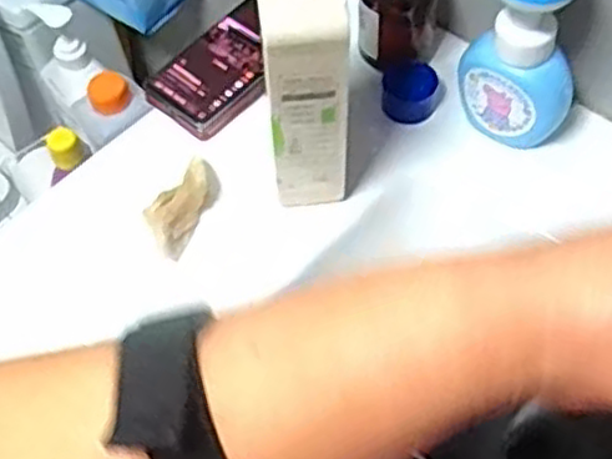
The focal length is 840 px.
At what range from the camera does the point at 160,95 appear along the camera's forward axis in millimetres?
697

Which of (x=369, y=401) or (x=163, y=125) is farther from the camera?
(x=163, y=125)

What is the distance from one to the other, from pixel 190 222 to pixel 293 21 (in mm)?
206

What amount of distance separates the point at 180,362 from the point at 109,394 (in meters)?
0.02

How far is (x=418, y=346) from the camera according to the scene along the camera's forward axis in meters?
0.23

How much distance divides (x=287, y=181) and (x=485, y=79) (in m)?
0.17

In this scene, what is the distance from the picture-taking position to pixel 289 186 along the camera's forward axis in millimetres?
636

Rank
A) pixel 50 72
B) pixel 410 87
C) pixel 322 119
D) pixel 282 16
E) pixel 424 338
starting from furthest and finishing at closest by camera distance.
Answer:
pixel 50 72 > pixel 410 87 > pixel 322 119 > pixel 282 16 > pixel 424 338

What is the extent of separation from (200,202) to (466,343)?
443 millimetres

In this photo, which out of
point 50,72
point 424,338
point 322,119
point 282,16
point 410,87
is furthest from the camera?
point 50,72

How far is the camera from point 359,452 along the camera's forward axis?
0.780 ft

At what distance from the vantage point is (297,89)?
1.786 feet

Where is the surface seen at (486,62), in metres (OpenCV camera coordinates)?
(0.139, -0.128, 0.641)

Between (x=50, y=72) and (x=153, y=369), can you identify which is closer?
(x=153, y=369)

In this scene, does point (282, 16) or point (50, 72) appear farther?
point (50, 72)

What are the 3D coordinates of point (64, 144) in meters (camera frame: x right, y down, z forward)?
(-0.231, -0.082, 0.804)

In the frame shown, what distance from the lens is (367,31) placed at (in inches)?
28.21

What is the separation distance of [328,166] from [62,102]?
0.38 m

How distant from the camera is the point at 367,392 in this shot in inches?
9.04

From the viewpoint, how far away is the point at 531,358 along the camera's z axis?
0.23m

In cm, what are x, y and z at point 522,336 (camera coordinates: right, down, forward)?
(5.8, 2.8, 22.4)

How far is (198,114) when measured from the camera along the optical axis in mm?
689

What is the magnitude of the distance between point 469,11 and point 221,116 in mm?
225
